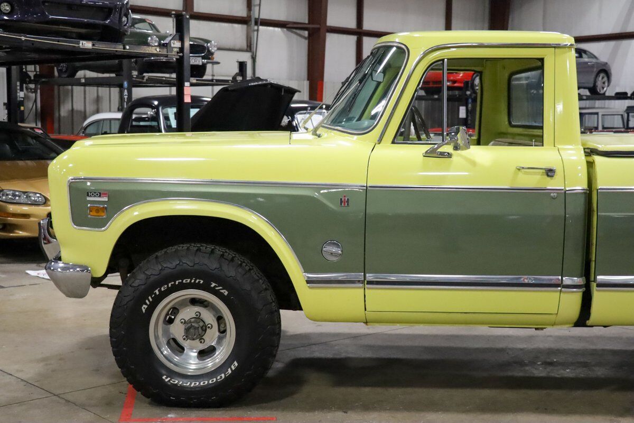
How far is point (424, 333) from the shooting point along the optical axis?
220 inches

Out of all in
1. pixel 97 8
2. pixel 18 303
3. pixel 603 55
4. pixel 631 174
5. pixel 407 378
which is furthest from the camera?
pixel 603 55

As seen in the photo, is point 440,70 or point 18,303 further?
point 18,303

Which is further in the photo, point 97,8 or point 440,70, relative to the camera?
point 97,8

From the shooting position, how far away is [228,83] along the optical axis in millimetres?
13852

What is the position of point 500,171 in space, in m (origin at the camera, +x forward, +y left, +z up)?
(3.83, -0.94, 0.20)

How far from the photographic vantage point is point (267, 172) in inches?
152

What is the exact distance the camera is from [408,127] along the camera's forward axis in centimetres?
414

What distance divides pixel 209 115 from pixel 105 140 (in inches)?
157

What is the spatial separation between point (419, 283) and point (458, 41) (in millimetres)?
1285

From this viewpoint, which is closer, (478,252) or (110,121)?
(478,252)

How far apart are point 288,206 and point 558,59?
5.32 ft

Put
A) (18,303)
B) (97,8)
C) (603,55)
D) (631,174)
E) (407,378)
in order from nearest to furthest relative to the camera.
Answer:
(631,174)
(407,378)
(18,303)
(97,8)
(603,55)

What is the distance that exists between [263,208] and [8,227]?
5206 mm

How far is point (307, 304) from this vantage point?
3906 mm

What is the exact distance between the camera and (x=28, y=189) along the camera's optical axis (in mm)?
8125

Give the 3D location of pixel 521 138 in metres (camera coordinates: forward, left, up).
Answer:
(4.28, -1.18, 0.42)

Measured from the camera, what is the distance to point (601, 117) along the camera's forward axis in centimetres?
1809

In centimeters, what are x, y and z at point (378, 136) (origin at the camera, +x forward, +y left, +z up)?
(394, -32, 40)

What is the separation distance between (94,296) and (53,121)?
14962mm

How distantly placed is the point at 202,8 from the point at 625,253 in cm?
1964

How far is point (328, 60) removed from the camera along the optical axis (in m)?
24.9

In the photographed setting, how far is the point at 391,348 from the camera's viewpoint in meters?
5.18
